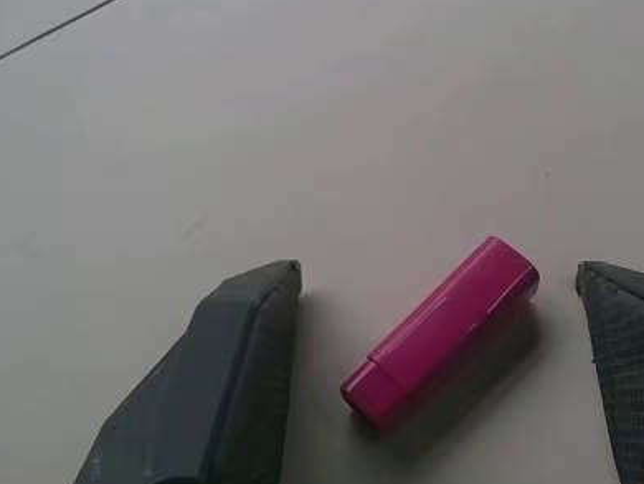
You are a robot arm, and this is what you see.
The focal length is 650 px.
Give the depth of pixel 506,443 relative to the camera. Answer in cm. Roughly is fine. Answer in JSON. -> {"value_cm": 9}
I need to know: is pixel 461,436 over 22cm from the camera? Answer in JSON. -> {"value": false}
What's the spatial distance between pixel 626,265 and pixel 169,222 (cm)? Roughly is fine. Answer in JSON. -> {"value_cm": 8}
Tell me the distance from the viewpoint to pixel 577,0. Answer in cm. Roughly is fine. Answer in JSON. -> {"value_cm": 13}
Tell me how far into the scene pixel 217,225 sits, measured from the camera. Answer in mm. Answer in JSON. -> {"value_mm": 116}
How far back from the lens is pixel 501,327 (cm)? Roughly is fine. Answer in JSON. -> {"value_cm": 10}
